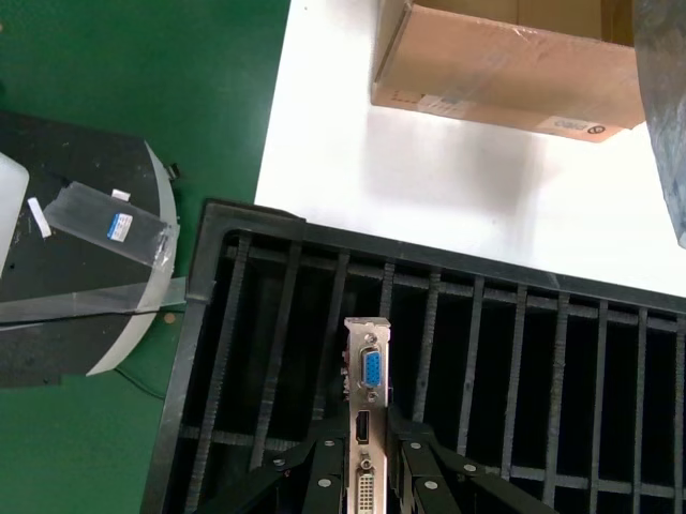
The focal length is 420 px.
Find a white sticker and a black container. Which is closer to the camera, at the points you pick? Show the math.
White sticker: pixel (120, 225), depth ~ 86.6 cm
Black container: pixel (547, 375), depth ~ 36.2 cm
Comparison: 36.2 < 86.6
Closer: black container
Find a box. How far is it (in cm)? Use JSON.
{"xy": [547, 66], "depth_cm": 39.3}
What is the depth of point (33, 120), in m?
0.87
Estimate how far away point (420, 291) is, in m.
0.36
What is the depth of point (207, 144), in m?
1.16
